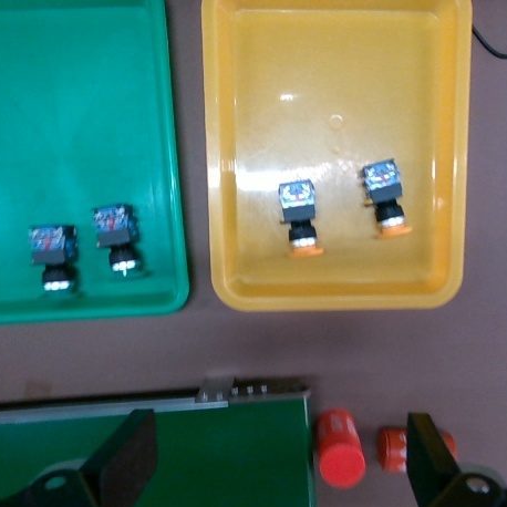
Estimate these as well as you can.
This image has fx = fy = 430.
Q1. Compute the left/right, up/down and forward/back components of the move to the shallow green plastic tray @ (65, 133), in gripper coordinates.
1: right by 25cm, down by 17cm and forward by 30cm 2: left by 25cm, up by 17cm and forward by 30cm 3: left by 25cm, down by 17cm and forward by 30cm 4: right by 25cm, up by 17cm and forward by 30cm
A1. 2

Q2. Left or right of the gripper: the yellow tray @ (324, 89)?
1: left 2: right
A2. 2

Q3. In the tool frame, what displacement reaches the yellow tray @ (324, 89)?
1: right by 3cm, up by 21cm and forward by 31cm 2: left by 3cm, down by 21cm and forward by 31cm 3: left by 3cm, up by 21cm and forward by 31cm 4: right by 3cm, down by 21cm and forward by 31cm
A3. 1

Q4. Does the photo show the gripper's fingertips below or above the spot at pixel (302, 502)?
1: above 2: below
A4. 1

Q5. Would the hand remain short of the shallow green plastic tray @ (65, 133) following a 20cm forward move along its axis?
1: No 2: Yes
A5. 2

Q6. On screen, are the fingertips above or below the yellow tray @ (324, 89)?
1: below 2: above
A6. 1

